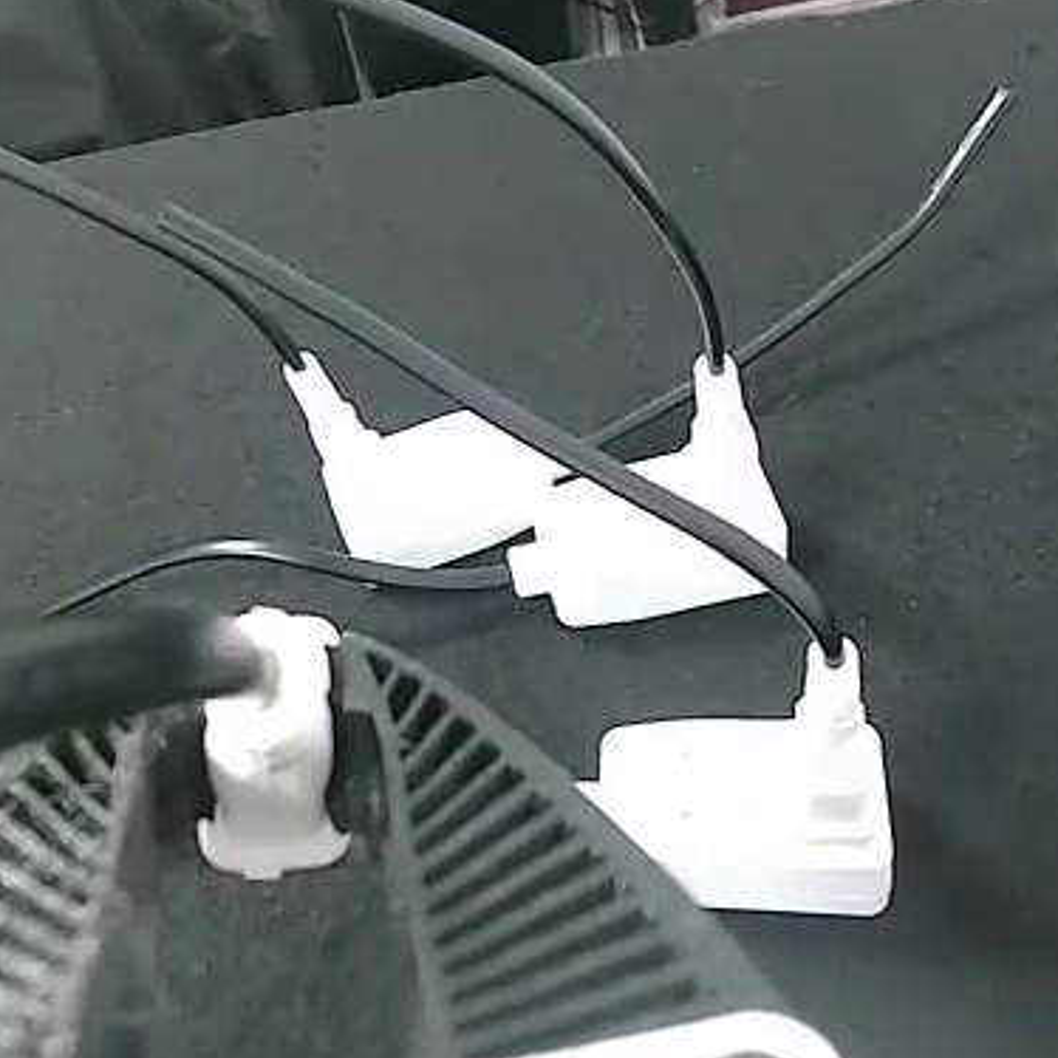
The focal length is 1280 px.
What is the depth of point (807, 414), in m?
0.295
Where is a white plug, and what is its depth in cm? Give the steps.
Position in the image: (264, 748)
Endpoints: (205, 742), (332, 742)
Apparent size = 332 - 205 = 127 px
Actual size ~ 1.2 cm
Depth = focal length * actual size / apparent size = 1280 * 1.2 / 127 = 12.1 cm
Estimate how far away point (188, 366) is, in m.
0.363
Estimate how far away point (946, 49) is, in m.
0.365
